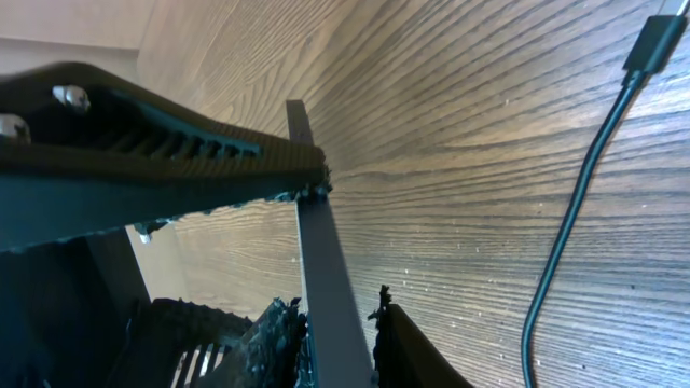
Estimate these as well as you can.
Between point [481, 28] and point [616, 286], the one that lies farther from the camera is point [481, 28].
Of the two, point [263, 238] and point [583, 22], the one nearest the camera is point [583, 22].
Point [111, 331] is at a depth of 12.3 cm.
